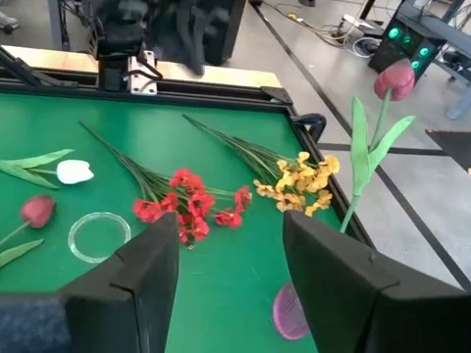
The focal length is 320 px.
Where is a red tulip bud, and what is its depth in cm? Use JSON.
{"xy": [38, 207], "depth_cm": 39.2}
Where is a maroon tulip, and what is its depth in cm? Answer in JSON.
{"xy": [396, 78], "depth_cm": 31.1}
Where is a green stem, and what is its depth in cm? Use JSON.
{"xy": [24, 226], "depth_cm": 39.2}
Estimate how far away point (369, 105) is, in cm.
269.7
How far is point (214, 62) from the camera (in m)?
2.75
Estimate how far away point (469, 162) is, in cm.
230.0
